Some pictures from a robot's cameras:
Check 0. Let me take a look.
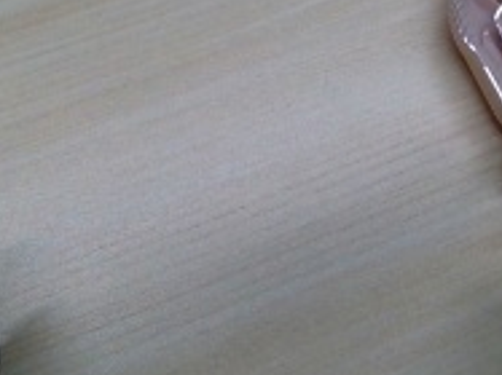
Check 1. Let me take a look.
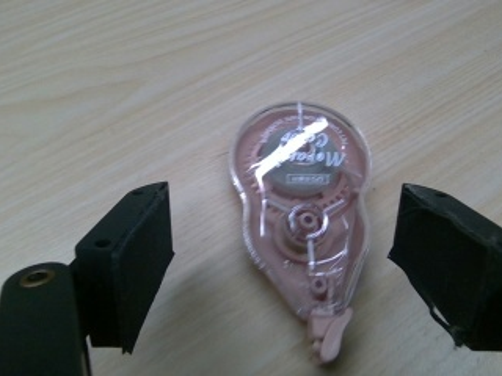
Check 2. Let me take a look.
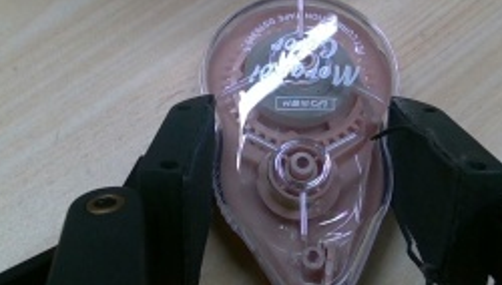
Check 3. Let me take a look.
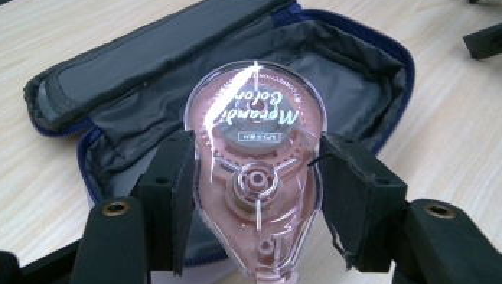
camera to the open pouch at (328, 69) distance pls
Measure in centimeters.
25.6

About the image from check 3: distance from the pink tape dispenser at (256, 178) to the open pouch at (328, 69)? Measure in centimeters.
18.7

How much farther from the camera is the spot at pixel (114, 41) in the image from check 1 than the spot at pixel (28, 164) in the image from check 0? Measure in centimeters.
6.7

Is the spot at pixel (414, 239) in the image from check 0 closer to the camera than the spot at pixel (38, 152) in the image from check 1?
yes

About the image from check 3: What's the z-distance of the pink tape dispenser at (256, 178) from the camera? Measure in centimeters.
9.2

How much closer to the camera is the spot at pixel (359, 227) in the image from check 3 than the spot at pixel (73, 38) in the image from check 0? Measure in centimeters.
5.3

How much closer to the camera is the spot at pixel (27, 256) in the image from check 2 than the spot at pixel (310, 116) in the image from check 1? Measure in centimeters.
3.6

